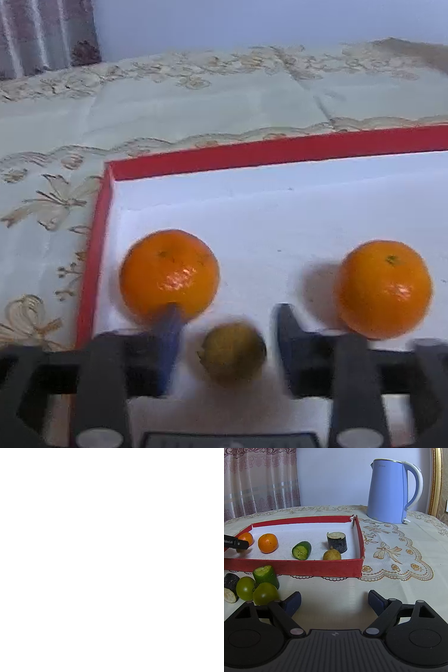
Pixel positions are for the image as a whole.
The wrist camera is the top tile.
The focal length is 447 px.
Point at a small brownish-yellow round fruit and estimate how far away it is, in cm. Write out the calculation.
Location: (233, 352)
Endpoints: (200, 362), (264, 342)
Span in pixels = √((264 − 200)² + (362 − 342)²) = 67 px
Physical span ≈ 2.3 cm
Depth = focal length × physical span ÷ span in pixels = 447 × 2.3 ÷ 67 = 15.3 cm
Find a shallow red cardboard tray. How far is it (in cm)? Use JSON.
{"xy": [92, 256], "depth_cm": 19.3}
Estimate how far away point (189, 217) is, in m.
0.26
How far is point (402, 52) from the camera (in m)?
0.53
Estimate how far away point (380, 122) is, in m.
0.36
